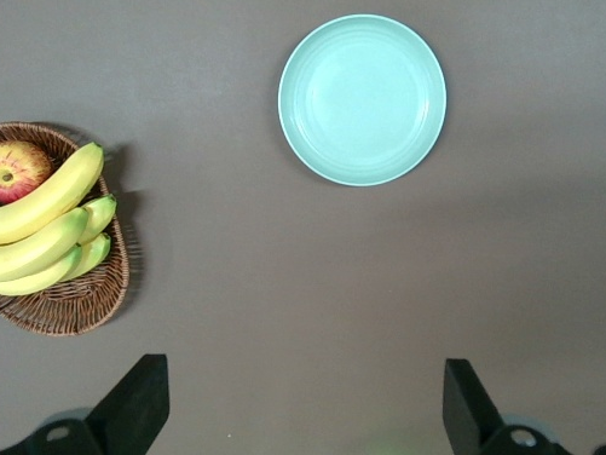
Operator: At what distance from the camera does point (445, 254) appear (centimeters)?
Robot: 61.3
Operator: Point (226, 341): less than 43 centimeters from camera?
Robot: no
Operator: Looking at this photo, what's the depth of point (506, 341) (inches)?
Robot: 25.2
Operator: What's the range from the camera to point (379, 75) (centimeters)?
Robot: 55.4
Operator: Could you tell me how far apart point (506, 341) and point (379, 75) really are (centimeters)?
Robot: 40.3
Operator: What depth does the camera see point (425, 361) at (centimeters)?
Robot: 65.6
